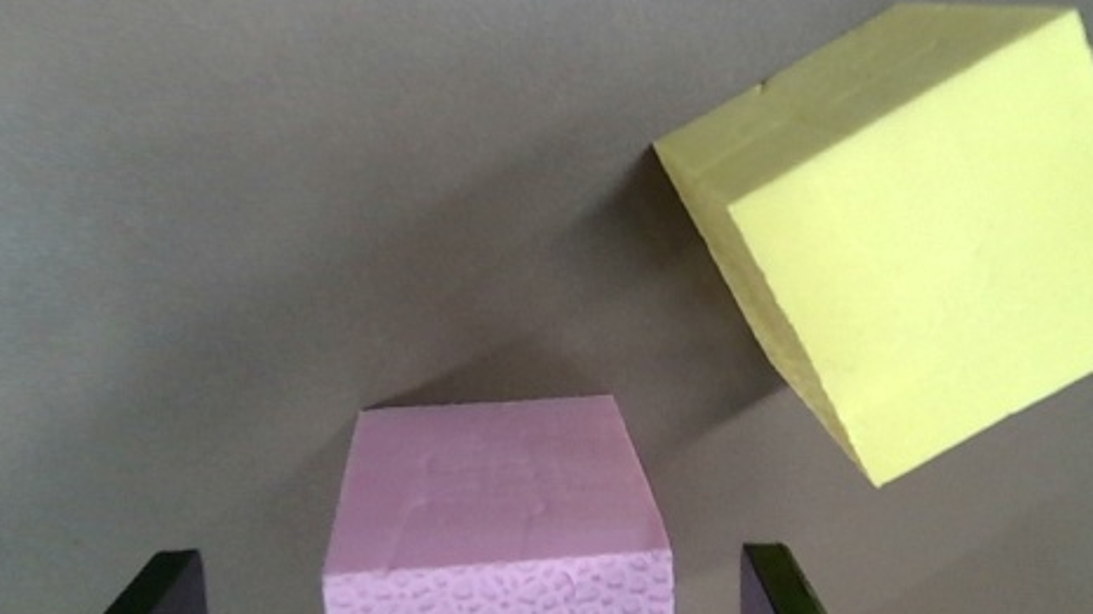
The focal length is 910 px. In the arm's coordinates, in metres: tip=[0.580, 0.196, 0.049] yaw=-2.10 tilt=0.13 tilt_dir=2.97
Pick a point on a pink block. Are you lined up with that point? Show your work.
Pink block: at (504, 594)
Spot straight below the gripper: (474, 563)
Error right in the picture ≈ 0.005 m
Error up in the picture ≈ 0.002 m
Picture right, in the arm's axes = (cos(yaw), sin(yaw)) = (cos(-2.10), sin(-2.10)) = (-0.505, -0.863)
Picture up, in the arm's axes = (-sin(yaw), cos(yaw)) = (0.863, -0.505)
Move = error right · picture right + error up · picture up = 0.005 · (-0.505, -0.863) + 0.002 · (0.863, -0.505) = (-0.001, -0.005) m
Goal = tip + move = (0.580, 0.196) + (-0.001, -0.005) = (0.579, 0.191) m
Length of the move = √((-0.001)² + (-0.005)²) = 0.005 m
Lined up (within 0.02 m)? 0.005 < 0.02, so yes
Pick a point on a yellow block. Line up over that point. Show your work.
Yellow block: at (943, 229)
Spot straight below the gripper: (474, 563)
Error right in the picture ≈ 0.078 m
Error up in the picture ≈ 0.062 m
Picture right, in the arm's axes = (cos(yaw), sin(yaw)) = (cos(-2.10), sin(-2.10)) = (-0.505, -0.863)
Picture up, in the arm's axes = (-sin(yaw), cos(yaw)) = (0.863, -0.505)
Move = error right · picture right + error up · picture up = 0.078 · (-0.505, -0.863) + 0.062 · (0.863, -0.505) = (0.014, -0.099) m
Goal = tip + move = (0.580, 0.196) + (0.014, -0.099) = (0.594, 0.097) m
Length of the move = √(0.014² + (-0.099)²) = 0.100 m
Lined up already (within 0.02 m)? 0.100 ≥ 0.02, so no
